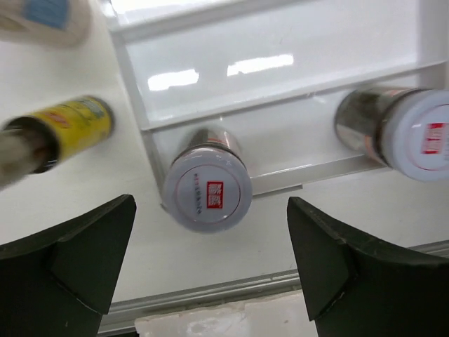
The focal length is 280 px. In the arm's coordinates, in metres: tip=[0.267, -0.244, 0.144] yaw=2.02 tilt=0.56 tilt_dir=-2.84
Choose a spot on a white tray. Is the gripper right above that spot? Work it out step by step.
White tray: pixel (262, 73)
Where the gripper would land: (206, 178)
Error right in the image ≈ 0.057 m
Error up in the image ≈ 0.068 m
Image right, in the arm's axes = (cos(yaw), sin(yaw)) = (cos(2.02), sin(2.02)) = (-0.434, 0.901)
Image up, in the arm's axes = (-sin(yaw), cos(yaw)) = (-0.901, -0.434)
Move = error right × image right + error up × image up = 0.057 × (-0.434, 0.901) + 0.068 × (-0.901, -0.434) = (-0.086, 0.022) m
Target = tip + move = (0.267, -0.244) + (-0.086, 0.022) = (0.181, -0.222) m
Length of the move = √((-0.086)² + 0.022²) = 0.089 m
Lined up (within 0.02 m)? 0.089 ≥ 0.02, so no
